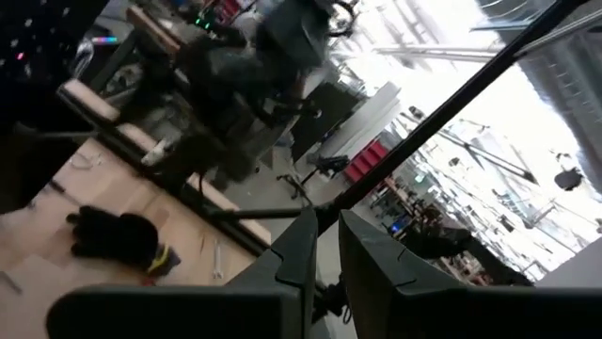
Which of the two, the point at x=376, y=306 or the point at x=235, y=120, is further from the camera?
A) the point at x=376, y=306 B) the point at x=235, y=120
B
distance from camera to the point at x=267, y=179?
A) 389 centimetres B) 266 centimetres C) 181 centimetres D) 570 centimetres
A
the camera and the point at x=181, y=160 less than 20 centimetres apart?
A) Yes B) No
B
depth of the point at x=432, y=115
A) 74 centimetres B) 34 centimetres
A
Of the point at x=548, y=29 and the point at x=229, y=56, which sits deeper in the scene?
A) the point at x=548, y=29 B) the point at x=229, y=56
A
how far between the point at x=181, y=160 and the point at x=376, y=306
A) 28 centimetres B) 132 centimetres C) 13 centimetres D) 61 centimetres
A
